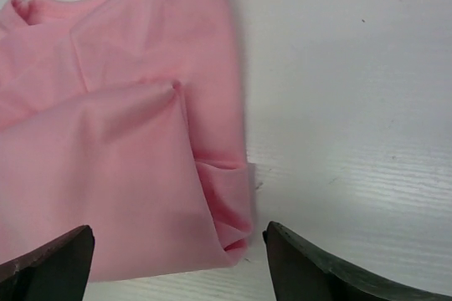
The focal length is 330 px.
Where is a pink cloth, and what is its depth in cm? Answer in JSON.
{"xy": [104, 123], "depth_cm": 21.2}
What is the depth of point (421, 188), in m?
0.180
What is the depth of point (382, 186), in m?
0.186
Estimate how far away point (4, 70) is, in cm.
28.6
